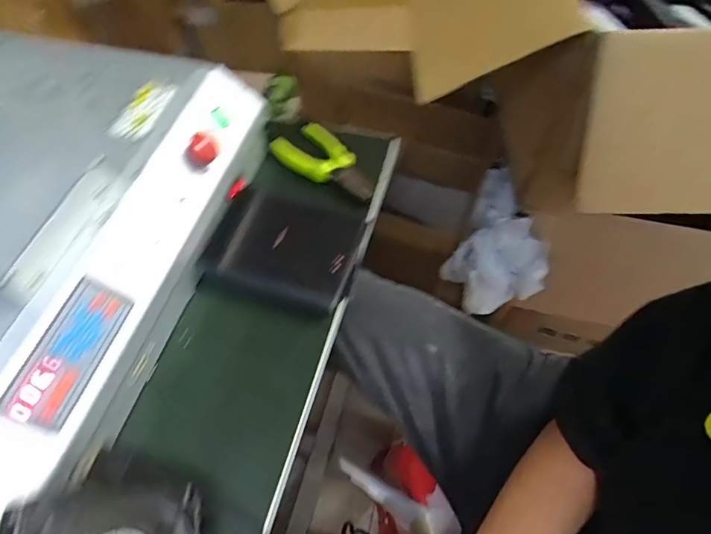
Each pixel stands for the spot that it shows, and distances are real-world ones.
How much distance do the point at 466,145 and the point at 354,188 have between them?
0.459m

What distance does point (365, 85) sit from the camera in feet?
3.033

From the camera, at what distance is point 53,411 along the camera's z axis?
31.9cm

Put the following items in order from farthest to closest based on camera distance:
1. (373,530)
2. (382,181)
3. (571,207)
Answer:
(373,530) > (571,207) > (382,181)

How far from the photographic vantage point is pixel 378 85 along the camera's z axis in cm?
90.9

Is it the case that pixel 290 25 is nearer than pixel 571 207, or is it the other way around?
pixel 571 207

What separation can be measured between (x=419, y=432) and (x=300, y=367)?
18.7 cm

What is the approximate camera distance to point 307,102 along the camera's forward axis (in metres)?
1.117

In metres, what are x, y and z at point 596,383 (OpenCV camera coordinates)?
(0.188, 0.091, 0.352)

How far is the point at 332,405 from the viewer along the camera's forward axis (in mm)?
1006

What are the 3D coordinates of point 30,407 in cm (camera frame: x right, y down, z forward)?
(-22.5, 9.7, 31.3)

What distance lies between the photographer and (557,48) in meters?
0.473

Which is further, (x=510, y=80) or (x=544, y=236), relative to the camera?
(x=544, y=236)

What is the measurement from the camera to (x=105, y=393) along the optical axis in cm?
35.1

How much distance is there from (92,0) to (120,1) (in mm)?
117

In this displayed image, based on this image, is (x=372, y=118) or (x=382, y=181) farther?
(x=372, y=118)

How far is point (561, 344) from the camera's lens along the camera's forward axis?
1071 mm

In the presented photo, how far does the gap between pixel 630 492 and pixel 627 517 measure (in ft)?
0.066

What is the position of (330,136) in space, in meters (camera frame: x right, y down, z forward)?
(-0.031, -0.159, 0.552)

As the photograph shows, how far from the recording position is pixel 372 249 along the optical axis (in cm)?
79.4

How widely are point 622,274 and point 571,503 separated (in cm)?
54.1

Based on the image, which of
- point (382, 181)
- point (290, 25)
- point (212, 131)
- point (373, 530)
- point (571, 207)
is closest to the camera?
point (212, 131)

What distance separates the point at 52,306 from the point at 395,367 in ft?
1.168
